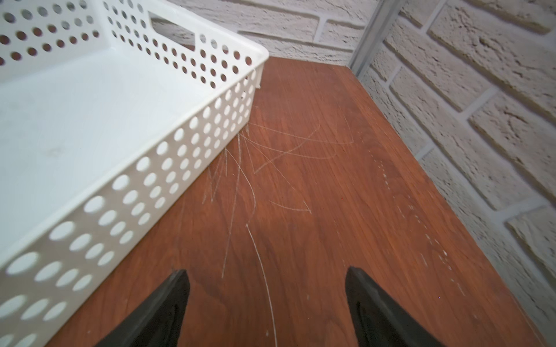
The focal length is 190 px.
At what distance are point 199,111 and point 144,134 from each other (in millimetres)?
92

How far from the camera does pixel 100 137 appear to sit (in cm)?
18.7

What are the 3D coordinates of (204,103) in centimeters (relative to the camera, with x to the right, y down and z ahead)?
(-5.0, -4.8, 15.2)

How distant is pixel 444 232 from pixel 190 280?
0.27 metres

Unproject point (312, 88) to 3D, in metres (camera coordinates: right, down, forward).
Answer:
(0.079, -0.135, 0.344)

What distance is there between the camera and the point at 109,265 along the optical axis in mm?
133

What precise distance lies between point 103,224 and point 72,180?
8.0 centimetres

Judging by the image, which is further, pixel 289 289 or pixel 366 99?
pixel 366 99

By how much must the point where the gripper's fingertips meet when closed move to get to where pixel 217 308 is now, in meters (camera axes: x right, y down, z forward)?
(-0.036, 0.040, 0.041)

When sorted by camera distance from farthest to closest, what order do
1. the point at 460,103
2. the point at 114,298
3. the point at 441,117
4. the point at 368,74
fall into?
the point at 368,74 → the point at 441,117 → the point at 460,103 → the point at 114,298

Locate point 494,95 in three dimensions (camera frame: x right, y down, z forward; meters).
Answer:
(0.270, -0.083, 0.232)

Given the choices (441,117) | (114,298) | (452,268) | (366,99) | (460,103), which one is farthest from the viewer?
(366,99)

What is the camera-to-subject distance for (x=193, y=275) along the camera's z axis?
0.14 metres

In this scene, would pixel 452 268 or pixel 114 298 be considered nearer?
pixel 114 298

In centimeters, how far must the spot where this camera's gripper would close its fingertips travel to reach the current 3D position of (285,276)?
7.0

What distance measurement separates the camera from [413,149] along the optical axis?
32.9 cm

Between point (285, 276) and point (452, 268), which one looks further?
point (452, 268)

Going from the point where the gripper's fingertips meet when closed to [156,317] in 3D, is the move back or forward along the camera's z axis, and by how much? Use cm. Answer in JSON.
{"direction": "back", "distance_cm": 2.4}

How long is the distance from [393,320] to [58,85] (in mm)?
336

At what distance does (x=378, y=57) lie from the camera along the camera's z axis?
0.41m

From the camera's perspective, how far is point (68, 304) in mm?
116

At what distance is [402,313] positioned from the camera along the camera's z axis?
65mm

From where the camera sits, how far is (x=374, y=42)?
40.0 centimetres

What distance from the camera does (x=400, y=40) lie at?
1.183 feet

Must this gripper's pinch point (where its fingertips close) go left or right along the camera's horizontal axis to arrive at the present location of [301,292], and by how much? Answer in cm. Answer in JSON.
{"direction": "right", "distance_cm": 2.5}

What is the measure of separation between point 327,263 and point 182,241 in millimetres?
123

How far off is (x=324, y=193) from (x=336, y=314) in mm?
103
